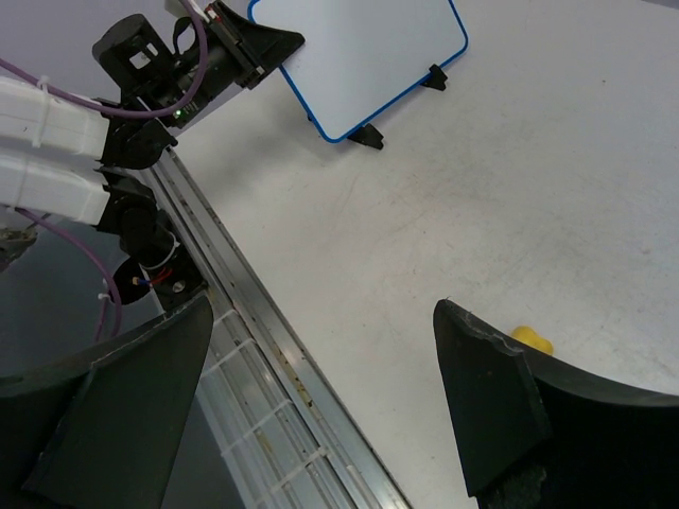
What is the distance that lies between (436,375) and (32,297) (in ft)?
2.198

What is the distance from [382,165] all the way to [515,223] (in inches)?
8.07

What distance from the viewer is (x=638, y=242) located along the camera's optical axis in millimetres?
431

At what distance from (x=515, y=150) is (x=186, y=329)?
525 millimetres

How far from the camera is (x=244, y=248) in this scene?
23.48 inches

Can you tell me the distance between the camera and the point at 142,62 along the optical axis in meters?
0.448

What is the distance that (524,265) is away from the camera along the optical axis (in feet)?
1.496

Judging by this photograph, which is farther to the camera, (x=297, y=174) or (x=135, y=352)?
(x=297, y=174)

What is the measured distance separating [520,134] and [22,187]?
0.600 metres

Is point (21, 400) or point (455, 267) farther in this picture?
point (455, 267)

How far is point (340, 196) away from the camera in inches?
23.31

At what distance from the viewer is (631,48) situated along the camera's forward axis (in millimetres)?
570

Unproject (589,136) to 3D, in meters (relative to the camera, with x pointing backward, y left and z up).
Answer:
(-0.517, -0.314, 0.157)

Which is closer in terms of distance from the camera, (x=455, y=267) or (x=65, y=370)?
(x=65, y=370)

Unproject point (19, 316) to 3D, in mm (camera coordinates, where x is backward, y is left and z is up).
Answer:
(-674, 525, -91)

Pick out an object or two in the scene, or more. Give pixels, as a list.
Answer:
- eraser (530, 339)

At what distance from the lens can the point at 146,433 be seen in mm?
100

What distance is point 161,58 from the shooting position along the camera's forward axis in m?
0.454
